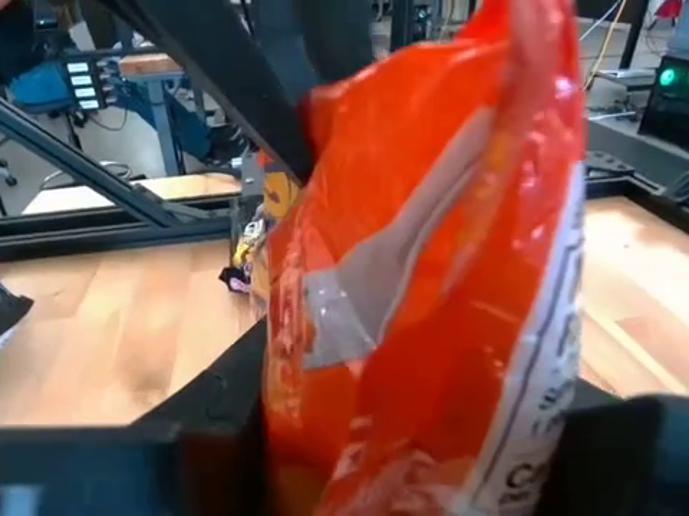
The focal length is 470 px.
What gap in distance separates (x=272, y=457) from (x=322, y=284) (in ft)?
0.088

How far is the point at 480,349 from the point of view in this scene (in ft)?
0.184

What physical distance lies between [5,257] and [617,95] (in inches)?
164.23

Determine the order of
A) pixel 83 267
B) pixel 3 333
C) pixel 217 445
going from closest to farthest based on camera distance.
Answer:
pixel 217 445 < pixel 3 333 < pixel 83 267

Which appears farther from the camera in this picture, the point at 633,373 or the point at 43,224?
the point at 43,224

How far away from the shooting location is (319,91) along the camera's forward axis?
0.075m

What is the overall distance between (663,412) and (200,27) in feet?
0.263

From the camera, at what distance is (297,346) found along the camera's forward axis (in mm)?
65

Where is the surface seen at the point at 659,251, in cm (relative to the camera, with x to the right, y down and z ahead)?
(28.4, -0.6, 45.0)

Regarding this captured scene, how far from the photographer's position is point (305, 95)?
81mm

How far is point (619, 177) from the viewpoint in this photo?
54.7 cm

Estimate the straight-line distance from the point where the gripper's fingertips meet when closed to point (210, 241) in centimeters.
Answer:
39.4

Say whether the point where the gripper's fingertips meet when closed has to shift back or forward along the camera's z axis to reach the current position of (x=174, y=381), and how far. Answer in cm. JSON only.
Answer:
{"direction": "forward", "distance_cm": 20.7}

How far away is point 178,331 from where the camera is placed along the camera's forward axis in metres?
0.360

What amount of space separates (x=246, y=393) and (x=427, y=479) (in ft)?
0.087

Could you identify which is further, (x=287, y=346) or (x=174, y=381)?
(x=174, y=381)

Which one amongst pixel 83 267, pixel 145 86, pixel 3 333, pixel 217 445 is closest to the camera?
pixel 217 445

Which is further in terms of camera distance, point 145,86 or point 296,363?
point 145,86

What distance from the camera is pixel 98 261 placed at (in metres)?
0.448

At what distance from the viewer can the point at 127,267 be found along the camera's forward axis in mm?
440

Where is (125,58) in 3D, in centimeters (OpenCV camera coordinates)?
(-75.6, -69.3, 153.9)

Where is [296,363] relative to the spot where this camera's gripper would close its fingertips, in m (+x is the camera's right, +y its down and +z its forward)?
(-0.007, -0.003, -0.046)

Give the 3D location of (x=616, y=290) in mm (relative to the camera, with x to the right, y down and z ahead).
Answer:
(221, 26, 403)

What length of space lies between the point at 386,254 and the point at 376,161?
1.2 centimetres

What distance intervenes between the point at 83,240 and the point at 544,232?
1.632 feet

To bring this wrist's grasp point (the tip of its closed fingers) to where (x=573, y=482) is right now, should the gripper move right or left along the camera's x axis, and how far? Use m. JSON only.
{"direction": "right", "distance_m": 0.025}

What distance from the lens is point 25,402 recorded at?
0.298m
